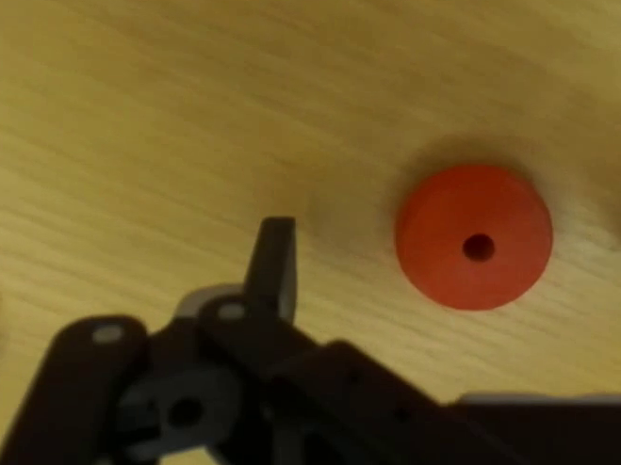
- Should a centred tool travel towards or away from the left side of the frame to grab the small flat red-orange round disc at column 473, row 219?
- Away from.
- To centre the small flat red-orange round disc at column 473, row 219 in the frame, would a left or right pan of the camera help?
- Right.
